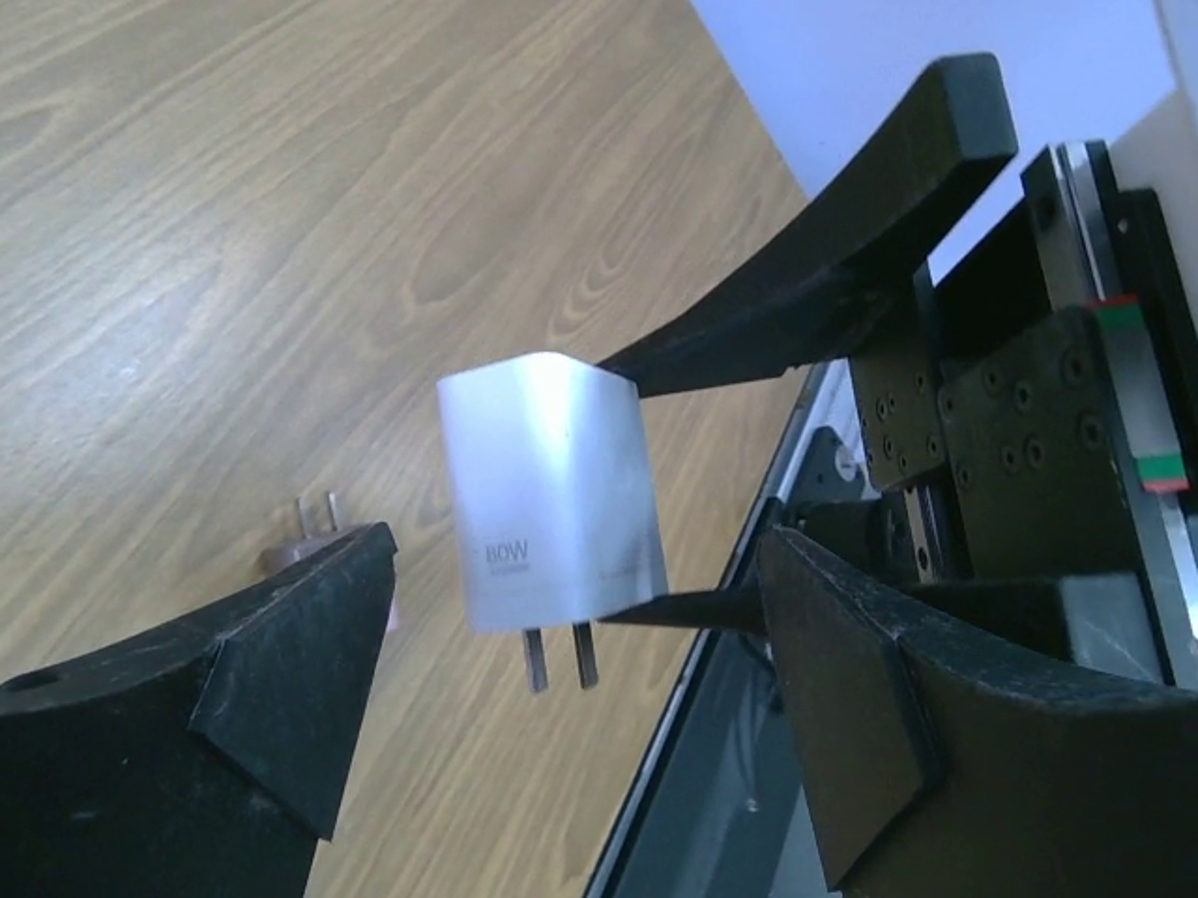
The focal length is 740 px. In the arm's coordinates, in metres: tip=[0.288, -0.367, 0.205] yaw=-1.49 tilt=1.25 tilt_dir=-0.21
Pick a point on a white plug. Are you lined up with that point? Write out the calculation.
White plug: pixel (553, 491)
Spot straight below the gripper: (575, 539)
Gap right in the image ≈ -0.005 m
Gap up in the image ≈ 0.009 m
Image right, in the arm's axes = (cos(yaw), sin(yaw)) = (cos(-1.49), sin(-1.49)) = (0.081, -0.997)
Image up, in the arm's axes = (-sin(yaw), cos(yaw)) = (0.997, 0.081)
Move = gap right * image right + gap up * image up = -0.005 * (0.081, -0.997) + 0.009 * (0.997, 0.081) = (0.009, 0.006) m
New position = tip + move = (0.288, -0.367) + (0.009, 0.006) = (0.297, -0.361) m
Length of the move = sqrt(0.009^2 + 0.006^2) = 0.011 m
Lined up (within 0.02 m)? 0.011 < 0.02, so yes
